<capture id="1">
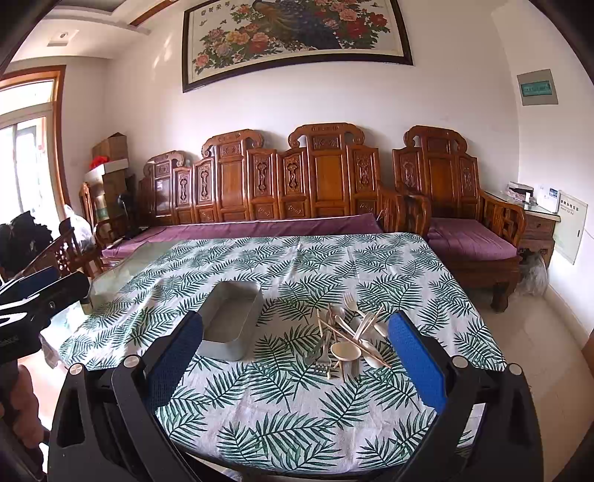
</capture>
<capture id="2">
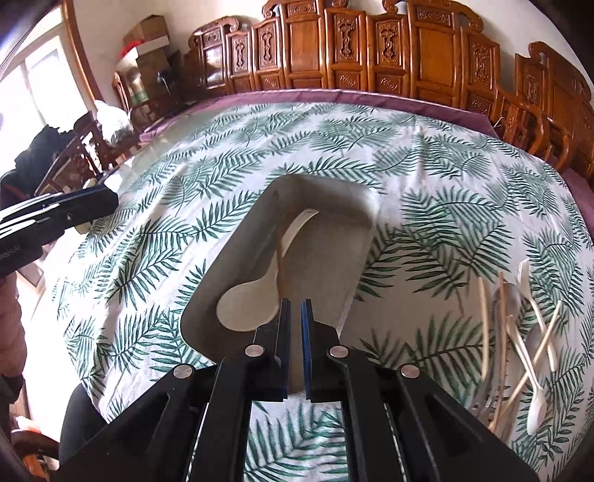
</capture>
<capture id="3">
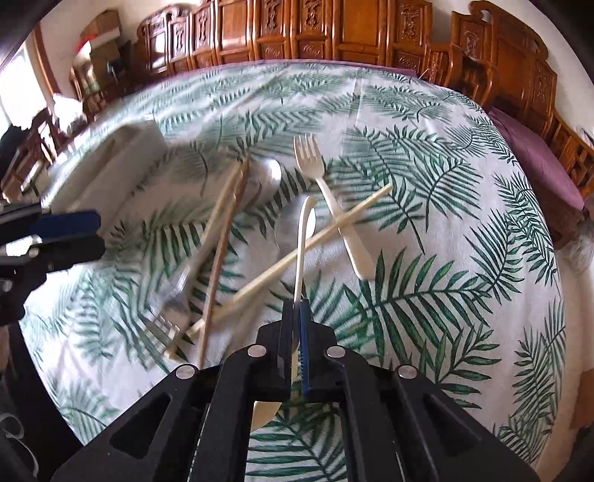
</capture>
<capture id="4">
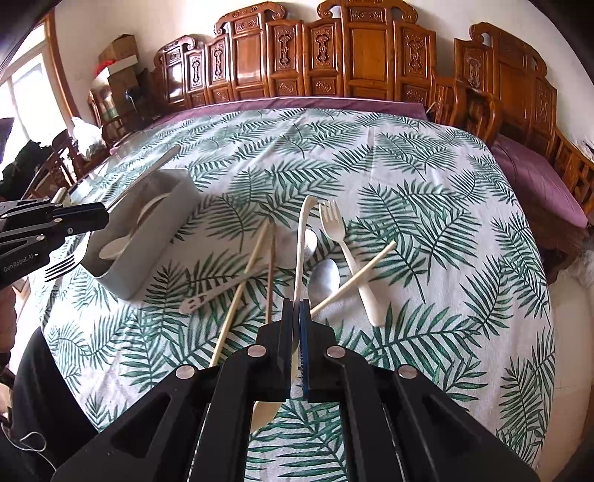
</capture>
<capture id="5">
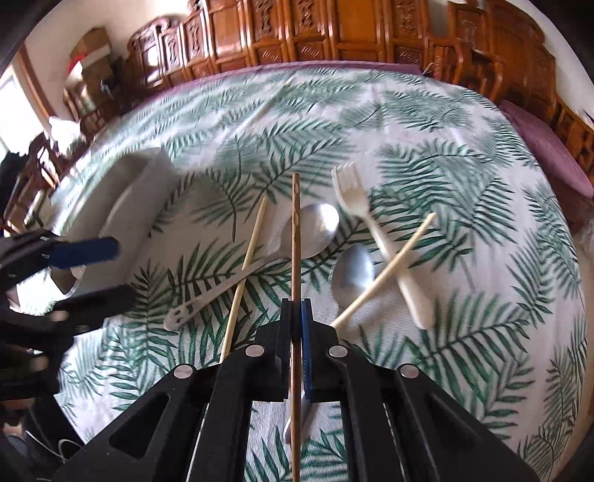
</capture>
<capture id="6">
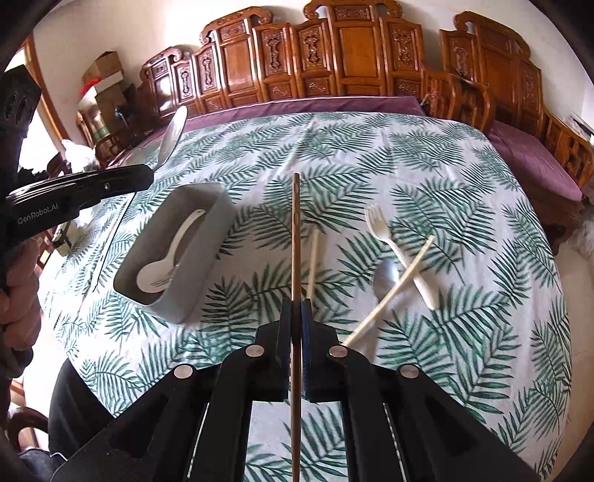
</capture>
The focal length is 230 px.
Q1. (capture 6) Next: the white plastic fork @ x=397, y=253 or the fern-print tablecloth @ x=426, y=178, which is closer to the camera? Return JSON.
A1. {"estimate": "white plastic fork"}

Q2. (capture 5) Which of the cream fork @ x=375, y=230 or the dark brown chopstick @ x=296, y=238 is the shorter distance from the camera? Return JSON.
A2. {"estimate": "dark brown chopstick"}

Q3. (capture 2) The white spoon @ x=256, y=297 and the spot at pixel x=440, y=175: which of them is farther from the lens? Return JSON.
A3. {"estimate": "spot at pixel x=440, y=175"}

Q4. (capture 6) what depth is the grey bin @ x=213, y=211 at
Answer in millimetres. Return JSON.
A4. {"estimate_mm": 290}

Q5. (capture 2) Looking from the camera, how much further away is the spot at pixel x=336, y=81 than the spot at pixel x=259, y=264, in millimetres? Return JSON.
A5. {"estimate_mm": 728}

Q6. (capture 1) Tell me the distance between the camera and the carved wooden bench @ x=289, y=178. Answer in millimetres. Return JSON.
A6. {"estimate_mm": 1536}

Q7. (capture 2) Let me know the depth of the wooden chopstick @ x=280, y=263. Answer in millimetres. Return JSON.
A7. {"estimate_mm": 236}

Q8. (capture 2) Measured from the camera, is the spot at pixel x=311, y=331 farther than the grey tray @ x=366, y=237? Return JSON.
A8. {"estimate": false}

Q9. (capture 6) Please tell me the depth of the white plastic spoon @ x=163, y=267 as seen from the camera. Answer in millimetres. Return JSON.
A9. {"estimate_mm": 294}

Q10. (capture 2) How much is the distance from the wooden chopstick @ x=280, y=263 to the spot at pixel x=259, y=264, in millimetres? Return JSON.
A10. {"estimate_mm": 29}

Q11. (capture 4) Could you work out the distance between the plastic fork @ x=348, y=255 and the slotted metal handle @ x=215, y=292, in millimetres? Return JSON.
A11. {"estimate_mm": 144}

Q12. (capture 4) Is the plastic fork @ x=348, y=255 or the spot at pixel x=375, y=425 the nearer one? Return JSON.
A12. {"estimate": "spot at pixel x=375, y=425"}

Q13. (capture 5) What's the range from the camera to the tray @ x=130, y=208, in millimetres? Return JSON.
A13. {"estimate_mm": 190}

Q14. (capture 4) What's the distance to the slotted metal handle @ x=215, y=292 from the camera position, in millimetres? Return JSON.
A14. {"estimate_mm": 225}

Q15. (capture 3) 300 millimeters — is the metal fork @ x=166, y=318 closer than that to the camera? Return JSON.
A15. {"estimate": true}

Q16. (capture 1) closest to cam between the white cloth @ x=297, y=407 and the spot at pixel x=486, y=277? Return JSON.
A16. {"estimate": "white cloth @ x=297, y=407"}

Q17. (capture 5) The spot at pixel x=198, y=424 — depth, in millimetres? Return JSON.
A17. {"estimate_mm": 56}

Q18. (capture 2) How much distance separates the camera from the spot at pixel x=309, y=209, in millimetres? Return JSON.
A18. {"estimate_mm": 279}

